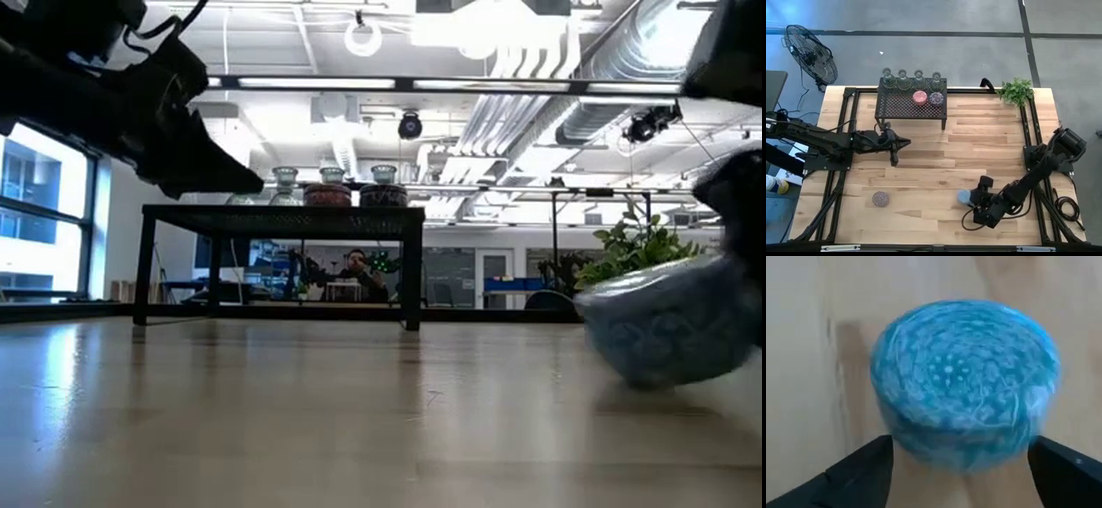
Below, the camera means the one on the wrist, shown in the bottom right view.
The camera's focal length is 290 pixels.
offset to the blue cup near (x=964, y=384), gripper frame - left 0 centimetres, up 3 centimetres, back 1 centimetre
